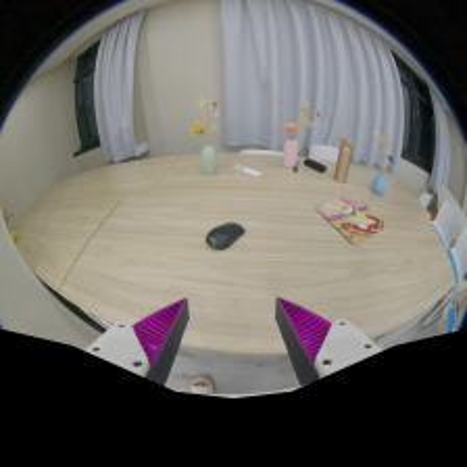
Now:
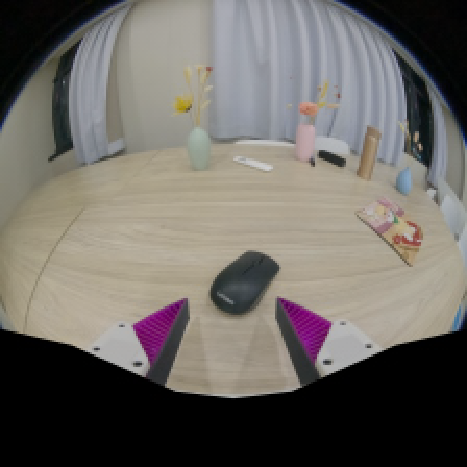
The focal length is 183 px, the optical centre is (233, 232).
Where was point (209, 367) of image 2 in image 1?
[200, 273]
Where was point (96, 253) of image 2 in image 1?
[140, 223]
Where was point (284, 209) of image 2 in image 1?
[259, 202]
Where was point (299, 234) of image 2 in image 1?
[264, 216]
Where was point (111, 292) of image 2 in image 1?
[151, 242]
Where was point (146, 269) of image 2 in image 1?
[173, 231]
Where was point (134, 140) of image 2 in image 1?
[157, 144]
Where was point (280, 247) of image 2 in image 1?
[250, 222]
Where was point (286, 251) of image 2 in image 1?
[253, 224]
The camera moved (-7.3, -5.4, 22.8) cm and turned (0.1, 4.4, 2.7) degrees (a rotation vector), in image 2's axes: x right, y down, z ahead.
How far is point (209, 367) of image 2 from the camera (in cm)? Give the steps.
Same point in image 1: (200, 273)
Lens distortion: too large to triangulate
Depth by eye ≈ 15.8 cm
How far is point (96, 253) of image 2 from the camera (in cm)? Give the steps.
Same point in image 1: (140, 223)
Lens distortion: too large to triangulate
Depth by eye ≈ 28.0 cm
